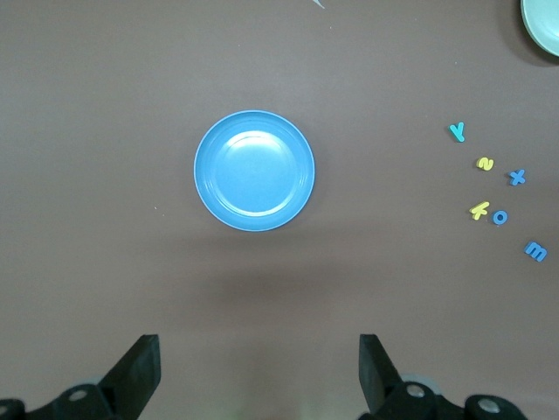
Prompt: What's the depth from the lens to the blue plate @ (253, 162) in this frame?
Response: Roughly 22.4 inches.

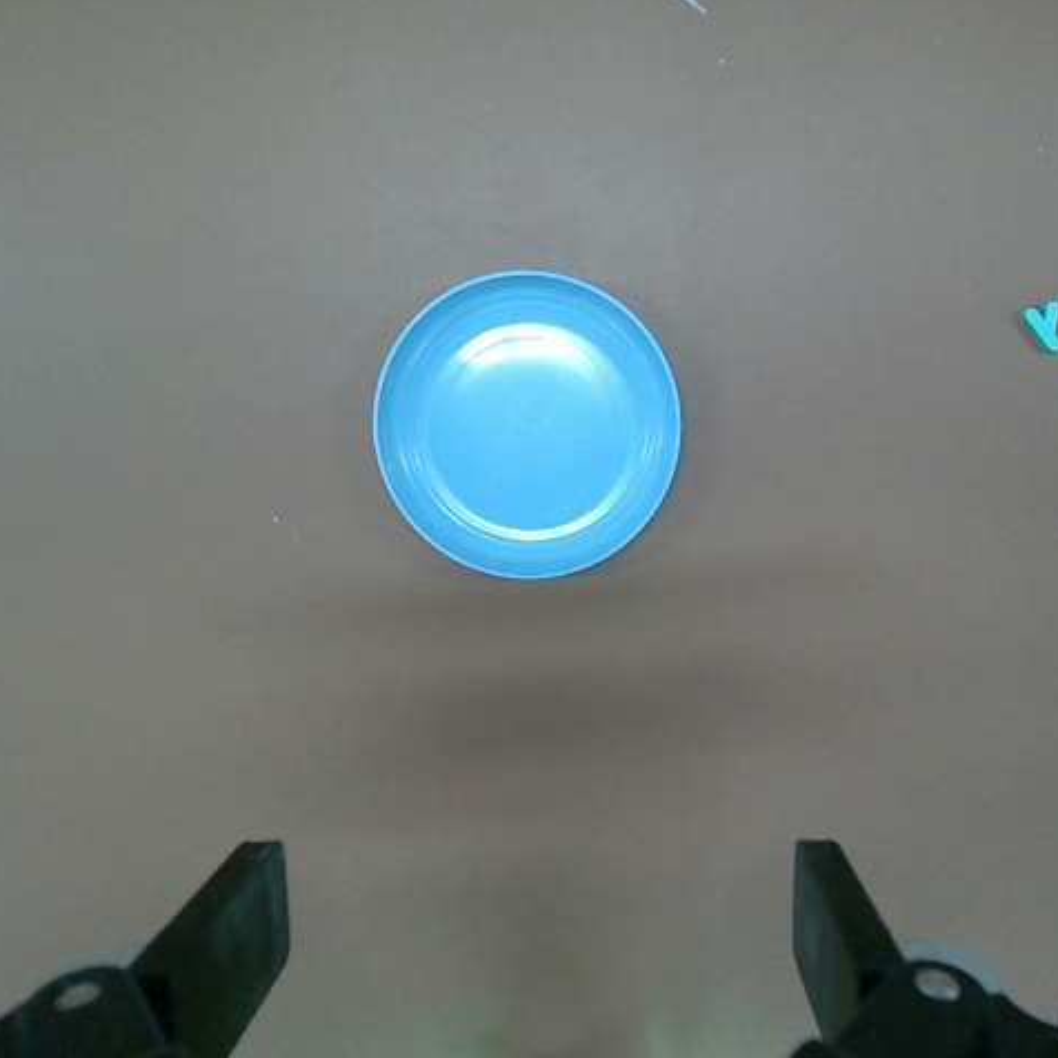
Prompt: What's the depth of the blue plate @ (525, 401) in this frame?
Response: Roughly 22.3 inches.

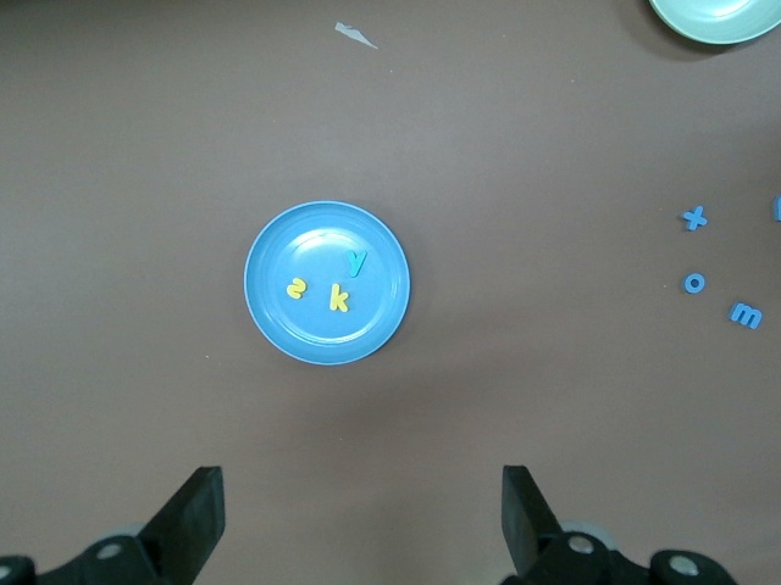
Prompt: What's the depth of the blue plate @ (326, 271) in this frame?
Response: Roughly 22.8 inches.

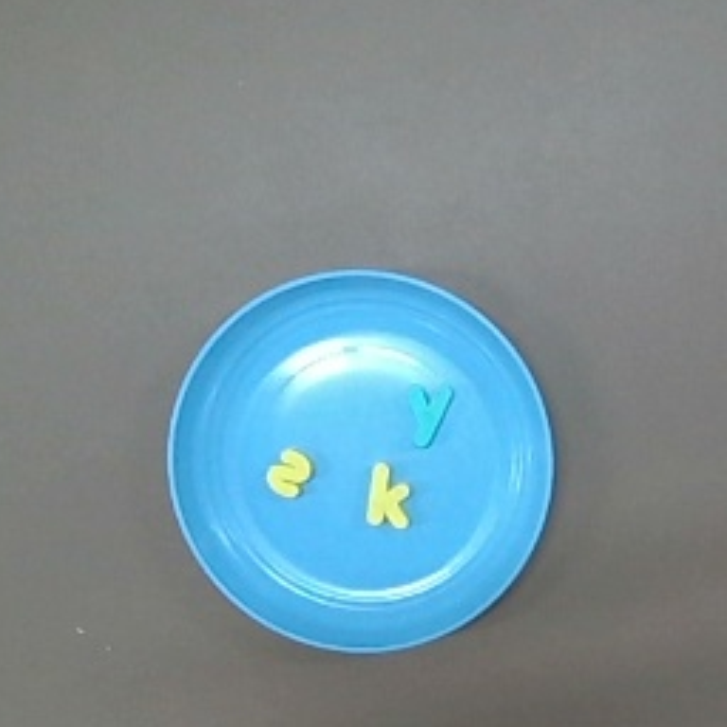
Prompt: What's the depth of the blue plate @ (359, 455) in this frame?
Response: Roughly 22.9 inches.

